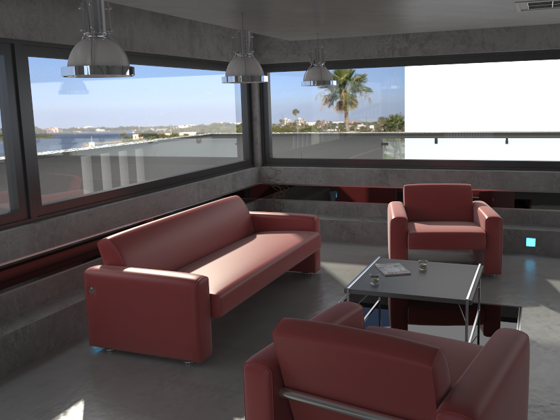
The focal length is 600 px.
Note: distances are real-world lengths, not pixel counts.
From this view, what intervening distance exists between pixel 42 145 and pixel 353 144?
445 centimetres

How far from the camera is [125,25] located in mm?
5987

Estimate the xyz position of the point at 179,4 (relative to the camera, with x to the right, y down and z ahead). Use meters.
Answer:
(-0.74, -1.51, 4.42)

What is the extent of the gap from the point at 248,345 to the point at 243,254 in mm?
1051

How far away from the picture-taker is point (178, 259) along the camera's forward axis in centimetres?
542

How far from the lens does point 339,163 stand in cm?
854

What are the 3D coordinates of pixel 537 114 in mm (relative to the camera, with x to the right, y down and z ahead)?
(3256, -1200, 7424)

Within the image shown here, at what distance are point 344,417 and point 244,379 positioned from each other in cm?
53

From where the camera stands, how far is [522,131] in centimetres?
754

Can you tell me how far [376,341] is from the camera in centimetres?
260

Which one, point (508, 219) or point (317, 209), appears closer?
point (508, 219)

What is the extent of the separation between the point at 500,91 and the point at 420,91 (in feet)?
3.34

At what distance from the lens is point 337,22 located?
18.5 feet

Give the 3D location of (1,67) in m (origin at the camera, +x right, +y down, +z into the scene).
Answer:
(-2.21, -1.13, 4.84)

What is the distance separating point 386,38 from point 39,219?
493cm

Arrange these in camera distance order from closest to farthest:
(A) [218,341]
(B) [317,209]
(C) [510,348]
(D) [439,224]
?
(C) [510,348]
(A) [218,341]
(D) [439,224]
(B) [317,209]

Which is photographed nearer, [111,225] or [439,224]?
[111,225]

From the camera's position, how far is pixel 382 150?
27.3ft

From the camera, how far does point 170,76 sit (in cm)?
699

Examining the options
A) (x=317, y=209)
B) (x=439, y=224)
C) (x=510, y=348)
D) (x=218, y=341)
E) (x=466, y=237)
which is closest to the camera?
(x=510, y=348)

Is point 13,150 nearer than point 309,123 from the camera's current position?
Yes

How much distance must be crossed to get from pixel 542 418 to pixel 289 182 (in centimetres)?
563

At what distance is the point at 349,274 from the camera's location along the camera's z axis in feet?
21.9
